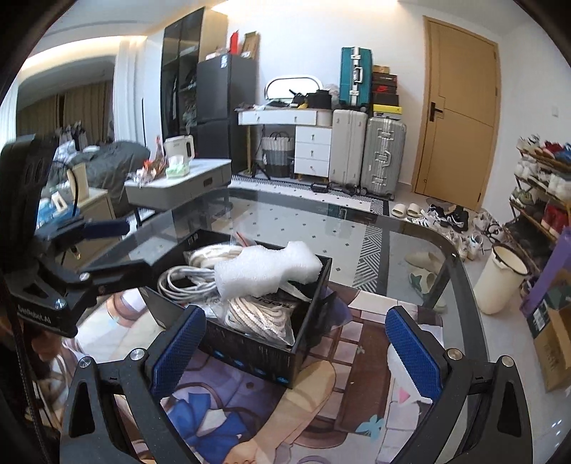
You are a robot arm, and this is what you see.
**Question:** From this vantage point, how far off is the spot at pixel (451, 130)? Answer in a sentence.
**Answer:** Its depth is about 1.62 m.

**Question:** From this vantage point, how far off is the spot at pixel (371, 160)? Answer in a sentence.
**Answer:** Its depth is about 1.72 m.

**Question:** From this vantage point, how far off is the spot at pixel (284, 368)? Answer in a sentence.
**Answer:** Its depth is about 0.15 m.

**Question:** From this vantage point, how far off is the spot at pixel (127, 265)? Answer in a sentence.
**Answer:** Its depth is about 0.11 m.

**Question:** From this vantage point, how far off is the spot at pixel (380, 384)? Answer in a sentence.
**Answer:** Its depth is about 0.18 m.

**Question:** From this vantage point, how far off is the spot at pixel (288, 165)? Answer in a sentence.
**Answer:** Its depth is about 2.12 m.

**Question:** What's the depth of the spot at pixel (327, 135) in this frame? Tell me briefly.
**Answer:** Depth: 1.78 m.

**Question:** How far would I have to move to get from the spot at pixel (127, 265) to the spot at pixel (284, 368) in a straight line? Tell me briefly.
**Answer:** Roughly 0.13 m.

